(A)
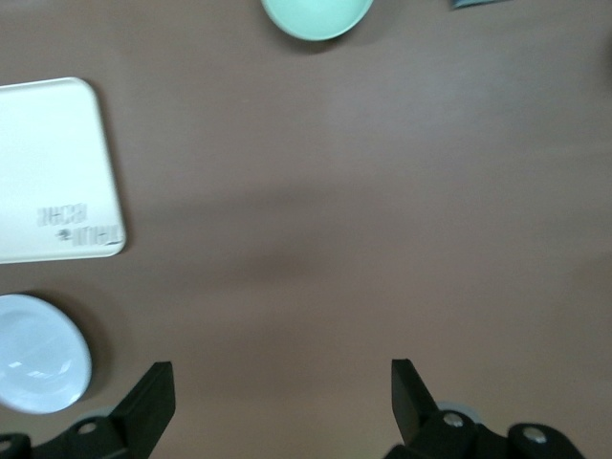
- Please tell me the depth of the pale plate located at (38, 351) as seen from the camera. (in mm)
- Approximately 636 millimeters.
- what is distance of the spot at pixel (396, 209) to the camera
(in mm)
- It's about 516 millimeters away.
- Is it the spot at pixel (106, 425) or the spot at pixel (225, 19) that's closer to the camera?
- The spot at pixel (106, 425).
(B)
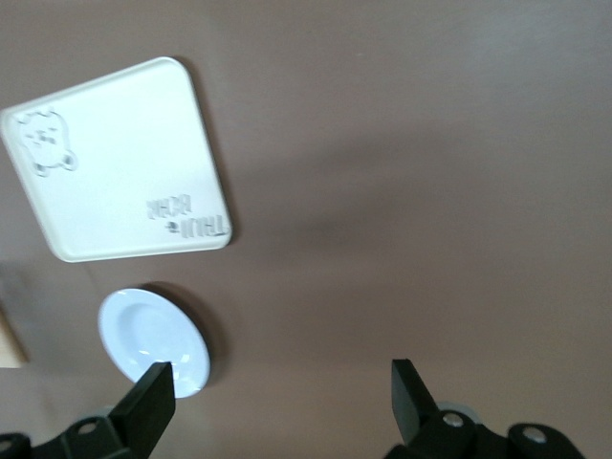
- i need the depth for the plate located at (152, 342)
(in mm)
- 661 millimeters or so.
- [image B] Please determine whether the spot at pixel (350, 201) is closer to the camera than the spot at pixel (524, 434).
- No.
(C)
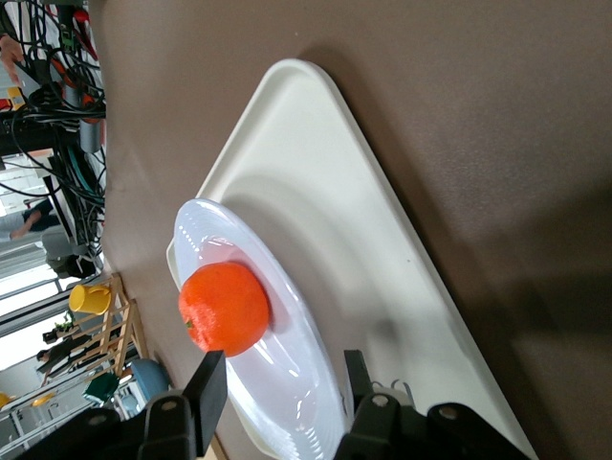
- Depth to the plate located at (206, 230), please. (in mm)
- About 309 millimeters from the camera.
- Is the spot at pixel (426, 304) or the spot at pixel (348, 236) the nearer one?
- The spot at pixel (426, 304) is in front.
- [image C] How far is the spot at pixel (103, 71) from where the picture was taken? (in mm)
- Estimated at 455 millimeters.
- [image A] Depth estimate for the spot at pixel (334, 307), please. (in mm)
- Around 562 millimeters.
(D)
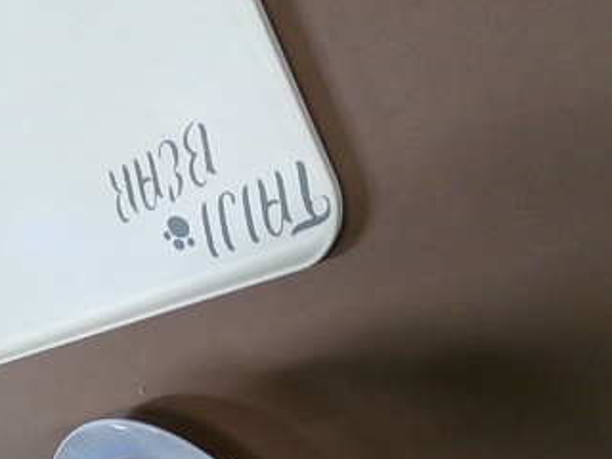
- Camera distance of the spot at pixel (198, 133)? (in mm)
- About 369 millimeters from the camera.
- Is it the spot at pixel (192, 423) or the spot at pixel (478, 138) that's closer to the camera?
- The spot at pixel (478, 138) is nearer the lens.
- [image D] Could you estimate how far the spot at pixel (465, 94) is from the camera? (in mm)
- It's 300 millimeters away.
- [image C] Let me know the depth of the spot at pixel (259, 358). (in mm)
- 332 millimeters, roughly.
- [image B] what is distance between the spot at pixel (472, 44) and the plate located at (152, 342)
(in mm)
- Looks like 659 millimeters.
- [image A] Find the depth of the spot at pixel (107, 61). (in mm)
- The camera is 516 millimeters from the spot at pixel (107, 61).
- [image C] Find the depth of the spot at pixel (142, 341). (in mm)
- 990 millimeters or so.
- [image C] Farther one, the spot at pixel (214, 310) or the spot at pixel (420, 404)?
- Farther: the spot at pixel (214, 310)
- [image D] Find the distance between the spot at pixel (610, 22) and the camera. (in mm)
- Close to 268 millimeters.
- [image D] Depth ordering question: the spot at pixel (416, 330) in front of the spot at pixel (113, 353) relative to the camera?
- Yes.
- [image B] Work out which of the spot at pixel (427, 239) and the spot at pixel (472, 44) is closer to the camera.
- I'd say the spot at pixel (472, 44).
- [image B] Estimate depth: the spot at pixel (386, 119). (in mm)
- The camera is 417 millimeters from the spot at pixel (386, 119).
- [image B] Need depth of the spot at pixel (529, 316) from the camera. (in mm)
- 438 millimeters.
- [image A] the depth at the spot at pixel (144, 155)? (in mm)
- Its depth is about 542 millimeters.
